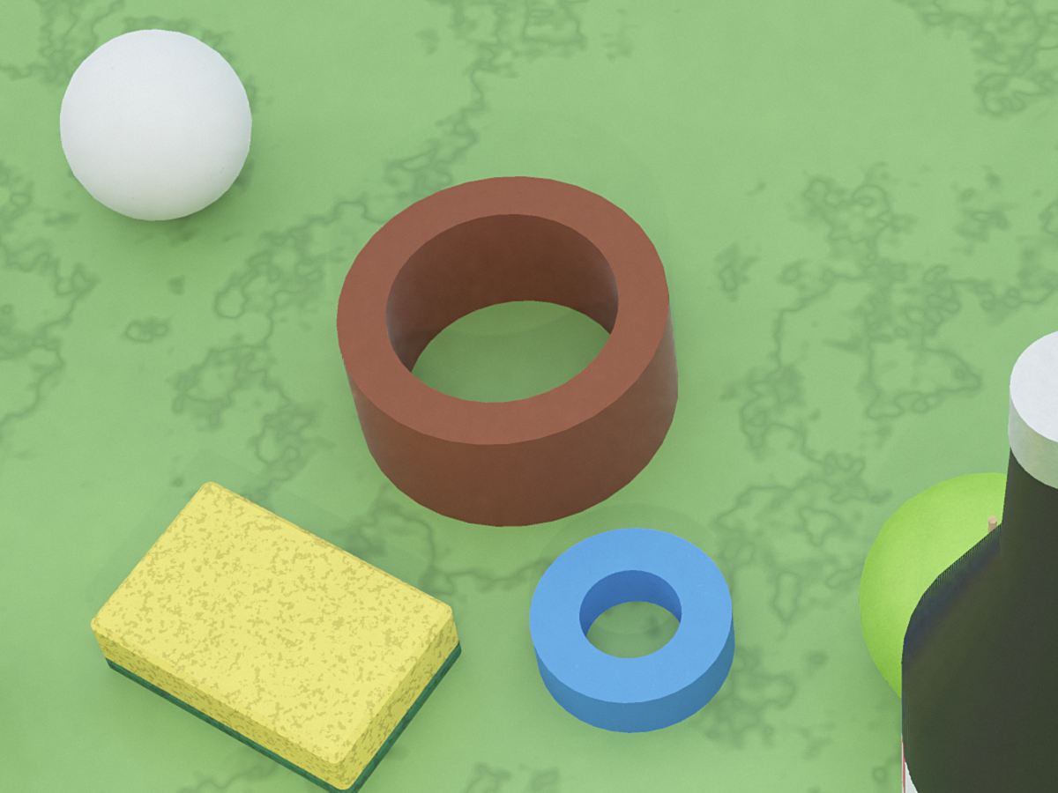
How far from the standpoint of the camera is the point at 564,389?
3.081 ft

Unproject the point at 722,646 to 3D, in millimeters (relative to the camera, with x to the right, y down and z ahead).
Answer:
(59, 77, 913)

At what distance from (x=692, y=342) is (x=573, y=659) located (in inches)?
5.48

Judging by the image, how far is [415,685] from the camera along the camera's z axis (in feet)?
3.023

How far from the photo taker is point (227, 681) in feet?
3.003

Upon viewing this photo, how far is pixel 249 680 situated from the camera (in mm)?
915

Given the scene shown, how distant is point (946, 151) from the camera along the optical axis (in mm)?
1039

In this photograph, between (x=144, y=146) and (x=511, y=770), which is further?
(x=144, y=146)

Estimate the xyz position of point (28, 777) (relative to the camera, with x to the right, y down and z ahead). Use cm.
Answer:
(-15.7, 12.0, 93.5)

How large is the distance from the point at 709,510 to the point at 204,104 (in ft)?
0.733

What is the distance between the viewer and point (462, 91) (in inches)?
42.50

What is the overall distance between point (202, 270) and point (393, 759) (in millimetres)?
211

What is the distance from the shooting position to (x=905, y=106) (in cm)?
105.3

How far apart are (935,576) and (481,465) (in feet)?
0.515

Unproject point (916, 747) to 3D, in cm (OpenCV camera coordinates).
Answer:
(9.3, 8.4, 71.4)

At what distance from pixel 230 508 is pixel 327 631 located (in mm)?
58

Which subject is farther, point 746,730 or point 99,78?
point 99,78

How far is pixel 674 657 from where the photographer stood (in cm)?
91.2

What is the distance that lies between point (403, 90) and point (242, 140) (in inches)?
3.07

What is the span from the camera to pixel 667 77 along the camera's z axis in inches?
42.22
